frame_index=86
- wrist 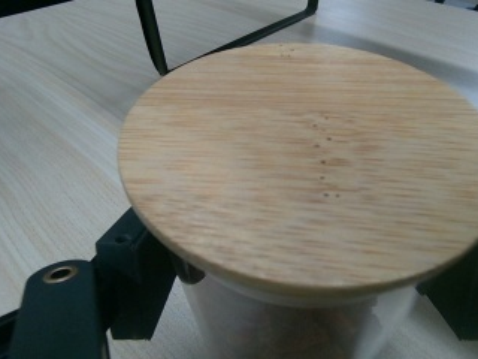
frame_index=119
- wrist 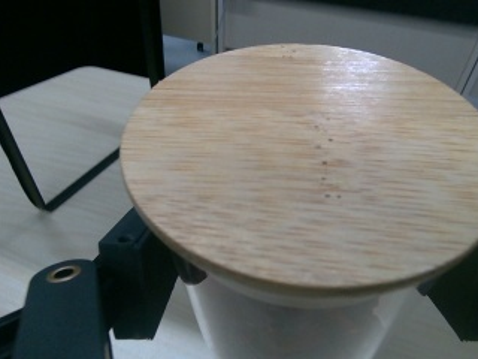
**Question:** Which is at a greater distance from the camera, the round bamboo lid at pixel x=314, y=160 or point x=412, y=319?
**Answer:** Point x=412, y=319

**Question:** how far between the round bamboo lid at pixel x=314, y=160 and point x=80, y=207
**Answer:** 366 mm

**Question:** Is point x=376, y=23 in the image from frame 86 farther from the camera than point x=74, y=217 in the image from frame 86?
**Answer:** Yes

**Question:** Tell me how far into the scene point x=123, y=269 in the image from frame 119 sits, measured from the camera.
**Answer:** 73 mm

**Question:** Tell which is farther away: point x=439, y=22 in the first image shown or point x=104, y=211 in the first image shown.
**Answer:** Point x=439, y=22 in the first image shown

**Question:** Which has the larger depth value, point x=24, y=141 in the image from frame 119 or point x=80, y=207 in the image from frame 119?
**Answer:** Point x=24, y=141 in the image from frame 119

